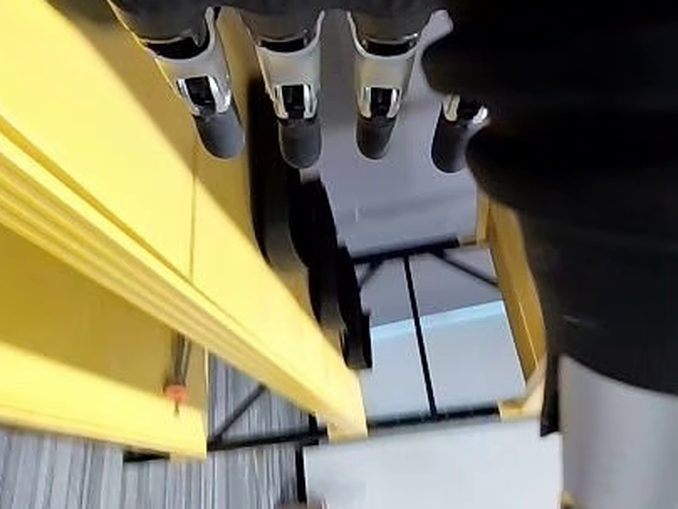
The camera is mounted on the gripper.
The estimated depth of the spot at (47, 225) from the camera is 0.24 metres.
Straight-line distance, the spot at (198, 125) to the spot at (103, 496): 0.96 metres.
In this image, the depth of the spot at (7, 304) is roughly 0.61 metres.
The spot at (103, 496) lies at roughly 0.91 metres from the camera.
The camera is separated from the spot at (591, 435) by 0.07 metres.
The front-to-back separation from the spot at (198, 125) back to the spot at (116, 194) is 0.10 metres.
